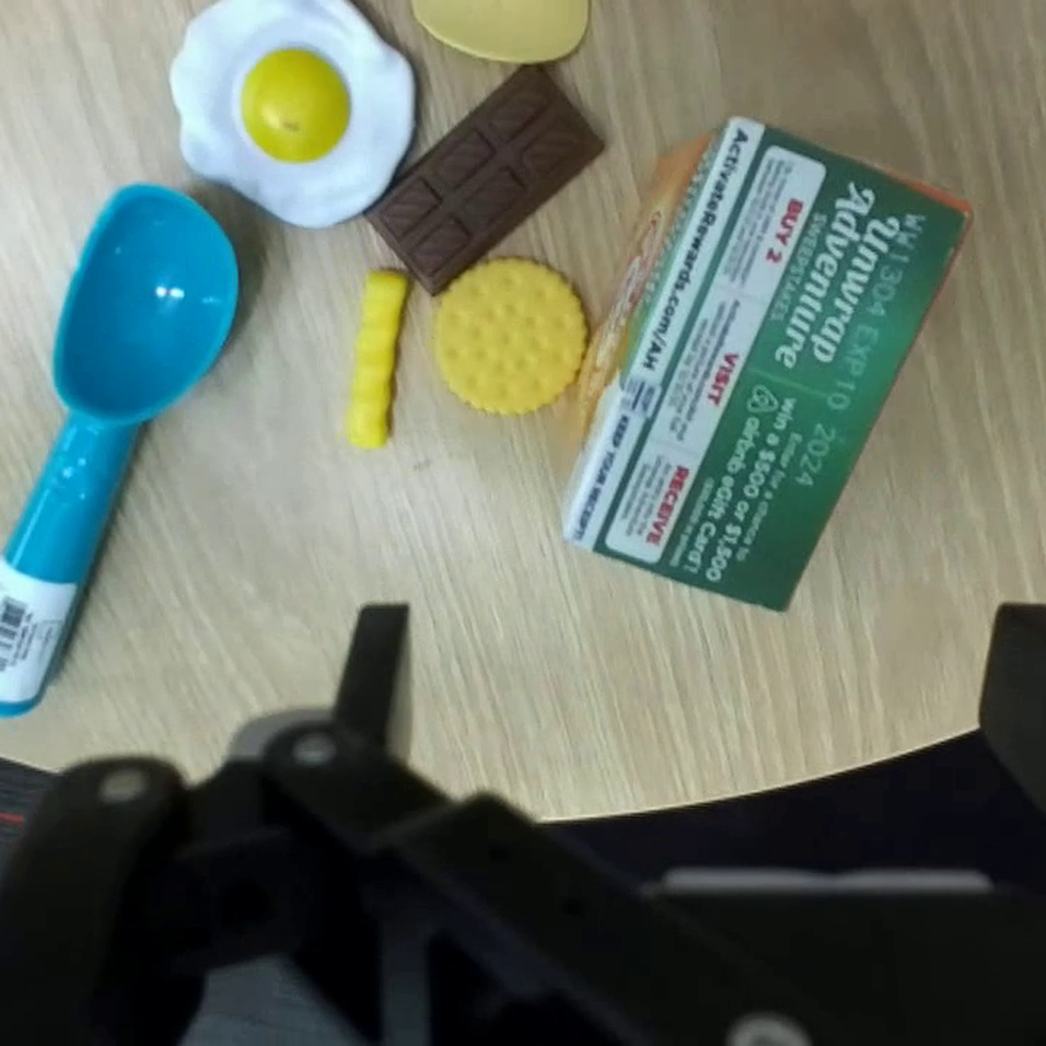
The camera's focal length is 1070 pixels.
**Question:** Which way do you tap the round yellow cookie seen at <510, 314>, left or right in this view, to open the gap between it and the blue scoop seen at <148, 310>?
**Answer:** right

**Question:** If the image were spun half a turn in its own plane, would the chocolate bar seen at <523, 143> lie to the left or right of the blue scoop seen at <148, 310>?
**Answer:** left

